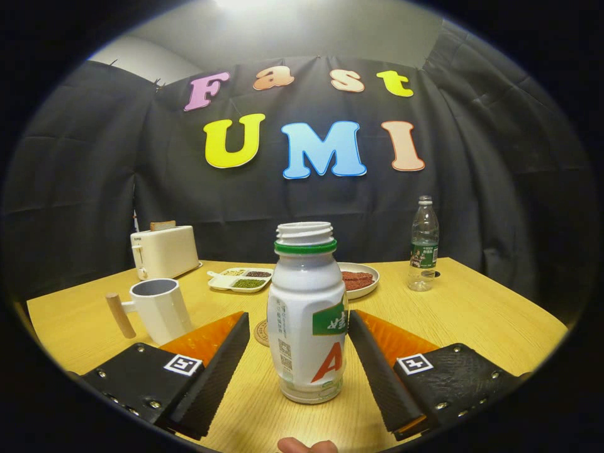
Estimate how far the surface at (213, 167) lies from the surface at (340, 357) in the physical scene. 0.947 metres
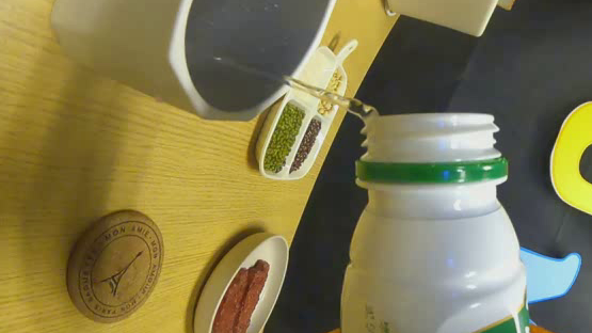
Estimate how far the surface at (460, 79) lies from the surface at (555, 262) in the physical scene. 0.520 metres
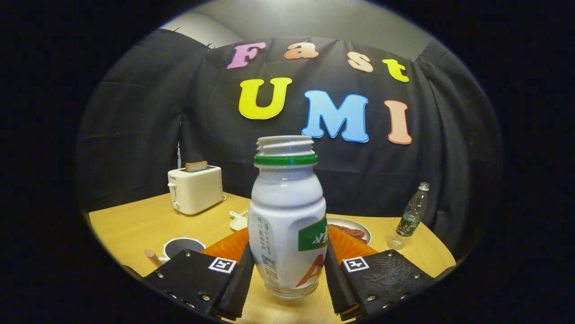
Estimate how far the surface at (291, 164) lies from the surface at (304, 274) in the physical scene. 0.097 metres
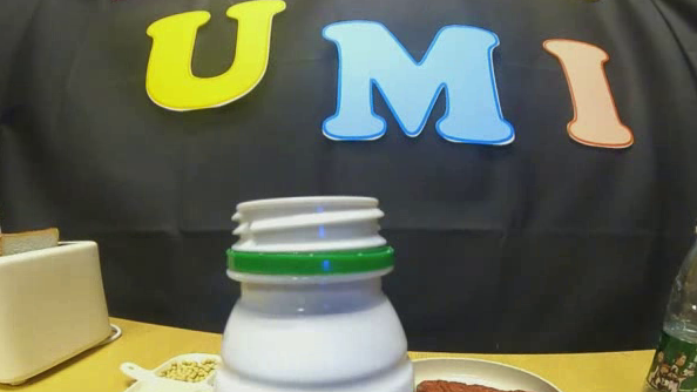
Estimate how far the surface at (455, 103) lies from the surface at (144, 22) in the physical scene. 0.725 metres
